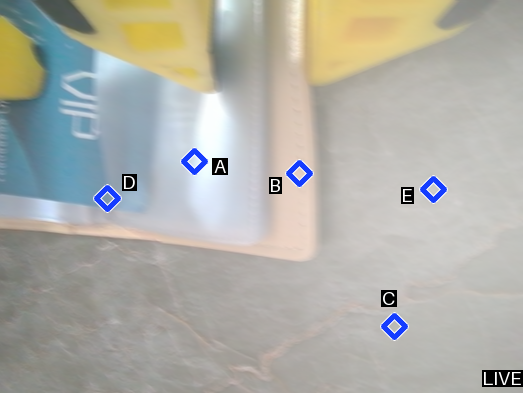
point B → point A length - 3.2 centimeters
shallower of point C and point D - Point C
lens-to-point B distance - 9.7 centimeters
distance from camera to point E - 8.6 centimeters
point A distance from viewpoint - 10.6 centimeters
